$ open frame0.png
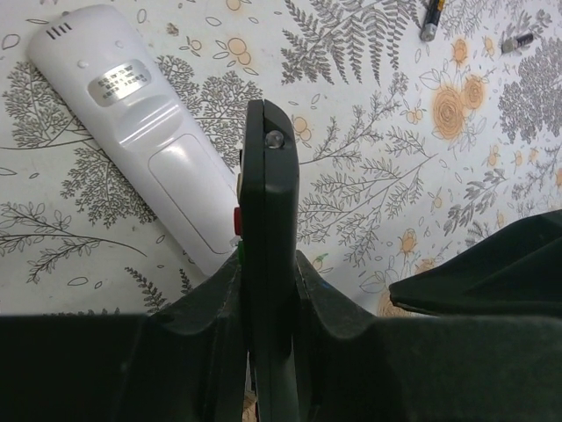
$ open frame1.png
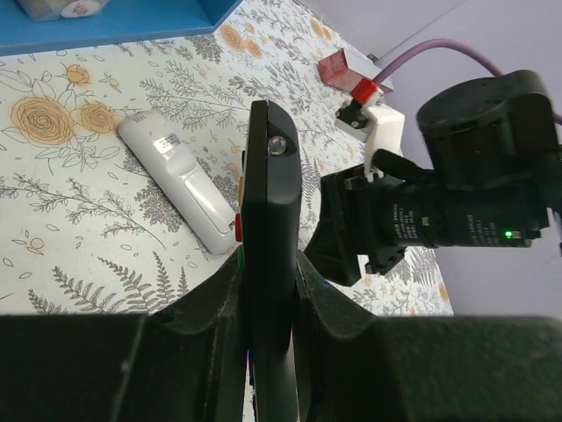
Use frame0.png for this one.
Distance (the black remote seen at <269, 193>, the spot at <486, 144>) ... 327 mm
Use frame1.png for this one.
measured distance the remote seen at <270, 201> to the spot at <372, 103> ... 256 mm
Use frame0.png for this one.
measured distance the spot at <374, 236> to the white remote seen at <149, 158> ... 170 mm
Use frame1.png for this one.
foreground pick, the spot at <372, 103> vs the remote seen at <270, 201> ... the remote seen at <270, 201>
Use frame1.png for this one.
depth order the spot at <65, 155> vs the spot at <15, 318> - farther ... the spot at <65, 155>
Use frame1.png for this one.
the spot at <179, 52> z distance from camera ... 374 mm
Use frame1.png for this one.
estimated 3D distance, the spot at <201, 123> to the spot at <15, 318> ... 350 mm
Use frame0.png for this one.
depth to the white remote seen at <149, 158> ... 160 mm
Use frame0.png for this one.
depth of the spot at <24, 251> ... 155 mm
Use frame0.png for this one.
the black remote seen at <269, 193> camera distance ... 72 mm
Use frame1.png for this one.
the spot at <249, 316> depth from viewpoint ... 96 mm
